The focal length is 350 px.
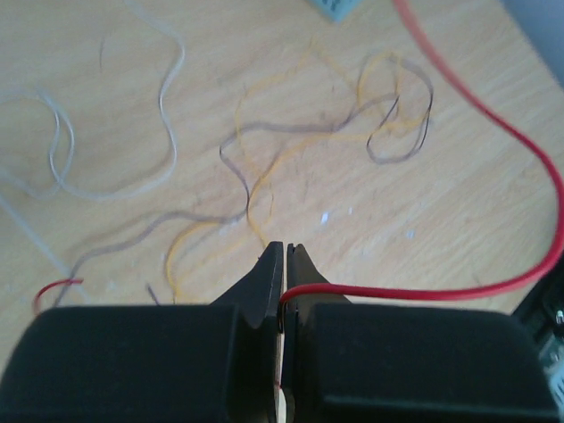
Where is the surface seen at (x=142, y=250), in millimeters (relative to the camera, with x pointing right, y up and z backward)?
(-136, -38, -340)

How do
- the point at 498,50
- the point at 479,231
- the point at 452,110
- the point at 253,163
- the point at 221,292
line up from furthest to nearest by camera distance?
the point at 498,50 → the point at 452,110 → the point at 479,231 → the point at 253,163 → the point at 221,292

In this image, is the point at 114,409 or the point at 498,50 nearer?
the point at 114,409

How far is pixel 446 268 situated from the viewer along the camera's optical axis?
17.40 inches

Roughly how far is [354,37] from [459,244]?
317mm

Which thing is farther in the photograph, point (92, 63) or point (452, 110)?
point (452, 110)

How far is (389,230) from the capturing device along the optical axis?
0.430m

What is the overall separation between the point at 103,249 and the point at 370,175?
312mm

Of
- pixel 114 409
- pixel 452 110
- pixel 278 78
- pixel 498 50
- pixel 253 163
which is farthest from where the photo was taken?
pixel 498 50

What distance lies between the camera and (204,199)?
1.217ft

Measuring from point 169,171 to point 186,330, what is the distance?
1.165 feet

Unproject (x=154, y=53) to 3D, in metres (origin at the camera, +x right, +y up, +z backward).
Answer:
(-0.144, 0.179, -0.394)

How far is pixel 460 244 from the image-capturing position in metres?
0.457

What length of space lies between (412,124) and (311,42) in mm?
178

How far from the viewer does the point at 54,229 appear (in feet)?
1.055

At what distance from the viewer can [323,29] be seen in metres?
0.475

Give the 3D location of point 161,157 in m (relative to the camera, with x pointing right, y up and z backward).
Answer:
(-0.127, 0.057, -0.368)

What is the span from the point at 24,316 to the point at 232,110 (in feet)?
0.939

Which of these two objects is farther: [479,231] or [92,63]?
[479,231]

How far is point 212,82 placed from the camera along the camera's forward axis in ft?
1.333

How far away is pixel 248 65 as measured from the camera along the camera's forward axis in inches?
16.78

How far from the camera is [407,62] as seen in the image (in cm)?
50.7

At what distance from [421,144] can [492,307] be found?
0.764 ft
